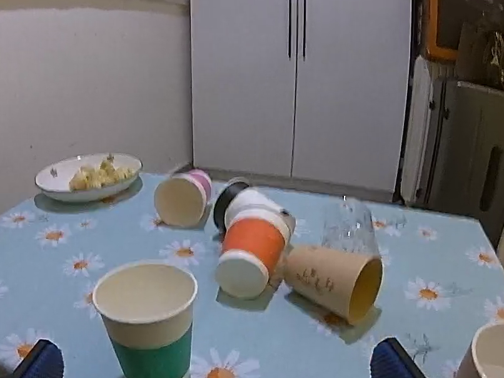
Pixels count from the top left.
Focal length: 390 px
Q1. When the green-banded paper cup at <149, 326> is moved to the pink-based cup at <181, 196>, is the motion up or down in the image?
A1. up

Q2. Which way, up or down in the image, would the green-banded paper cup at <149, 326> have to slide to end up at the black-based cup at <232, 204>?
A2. up

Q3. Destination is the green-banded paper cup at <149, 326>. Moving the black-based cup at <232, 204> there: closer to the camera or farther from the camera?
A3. closer

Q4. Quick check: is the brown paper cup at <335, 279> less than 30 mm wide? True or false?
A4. false

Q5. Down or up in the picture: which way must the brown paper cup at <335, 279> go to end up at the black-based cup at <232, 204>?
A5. up

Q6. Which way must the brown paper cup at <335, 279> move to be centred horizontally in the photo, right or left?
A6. left

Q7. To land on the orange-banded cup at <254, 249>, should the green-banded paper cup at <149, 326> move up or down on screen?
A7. up

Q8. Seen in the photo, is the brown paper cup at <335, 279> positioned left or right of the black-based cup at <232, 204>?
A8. right

